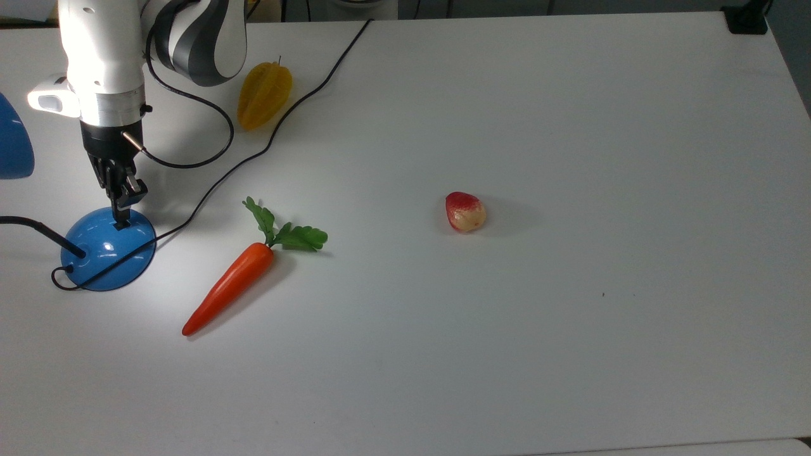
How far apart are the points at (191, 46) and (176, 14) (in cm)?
4.5
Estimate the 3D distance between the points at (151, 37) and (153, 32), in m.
0.007
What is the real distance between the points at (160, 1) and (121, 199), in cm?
27.9
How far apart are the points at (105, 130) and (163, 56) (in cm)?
12.3
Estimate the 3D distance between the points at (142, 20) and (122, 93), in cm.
9.5
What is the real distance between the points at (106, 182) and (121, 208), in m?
0.045
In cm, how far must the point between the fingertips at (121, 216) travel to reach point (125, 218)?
1.5
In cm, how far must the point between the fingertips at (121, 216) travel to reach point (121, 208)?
3.3
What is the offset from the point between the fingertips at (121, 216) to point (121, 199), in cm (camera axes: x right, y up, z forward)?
2.8, 2.3, -5.7
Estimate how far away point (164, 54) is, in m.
0.713
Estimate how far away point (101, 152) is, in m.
0.743
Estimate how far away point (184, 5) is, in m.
0.702
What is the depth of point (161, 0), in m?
0.704
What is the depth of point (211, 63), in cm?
70.4
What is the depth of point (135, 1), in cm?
66.0
